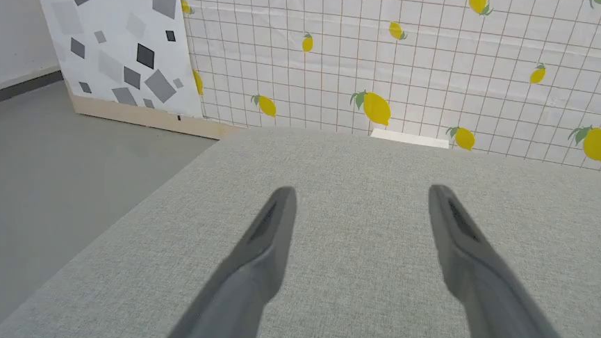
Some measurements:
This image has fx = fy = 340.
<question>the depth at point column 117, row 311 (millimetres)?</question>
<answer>250 millimetres</answer>
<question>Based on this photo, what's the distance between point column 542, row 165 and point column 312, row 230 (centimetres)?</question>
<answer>31.4 centimetres</answer>
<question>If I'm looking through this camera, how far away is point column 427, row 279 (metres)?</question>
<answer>0.240 metres</answer>
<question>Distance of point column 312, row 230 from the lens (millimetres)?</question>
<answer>296 millimetres</answer>
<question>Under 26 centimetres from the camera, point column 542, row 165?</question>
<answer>no</answer>
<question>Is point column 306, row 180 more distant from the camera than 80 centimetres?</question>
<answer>no</answer>
